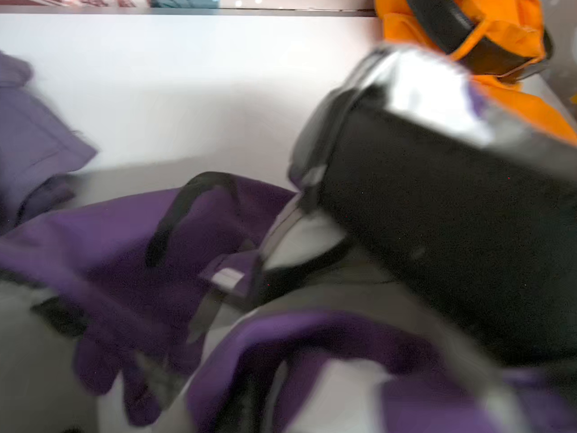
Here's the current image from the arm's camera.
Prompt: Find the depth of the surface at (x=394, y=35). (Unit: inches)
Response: That's 15.6in.

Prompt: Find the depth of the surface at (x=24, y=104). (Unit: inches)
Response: That's 9.1in.

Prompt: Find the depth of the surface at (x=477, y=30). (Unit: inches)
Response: That's 13.0in.

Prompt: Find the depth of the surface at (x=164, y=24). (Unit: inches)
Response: That's 13.2in.

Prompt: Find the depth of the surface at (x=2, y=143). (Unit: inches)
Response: That's 8.3in.

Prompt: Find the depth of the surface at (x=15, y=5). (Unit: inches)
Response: That's 12.2in.

